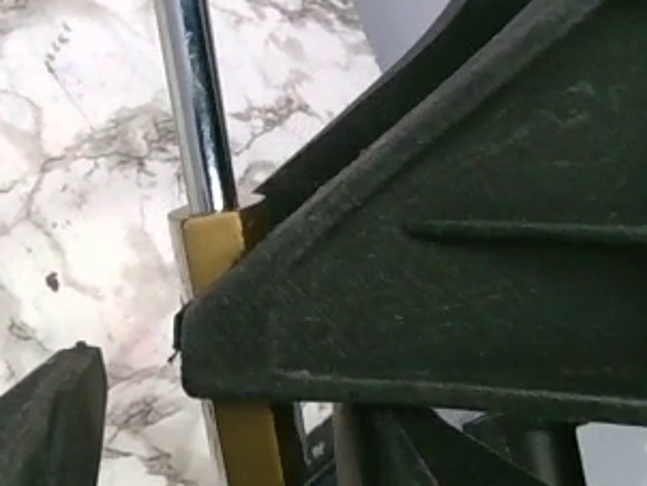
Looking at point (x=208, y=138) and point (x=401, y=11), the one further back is point (x=401, y=11).
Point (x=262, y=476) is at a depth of 0.120 m.
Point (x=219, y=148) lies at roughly 0.118 m from the camera.
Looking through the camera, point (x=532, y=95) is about 0.108 m away.
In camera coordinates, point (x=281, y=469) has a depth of 0.120 m.
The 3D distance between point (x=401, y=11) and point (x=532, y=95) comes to 0.701 m.
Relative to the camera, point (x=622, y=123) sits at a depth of 0.110 m.
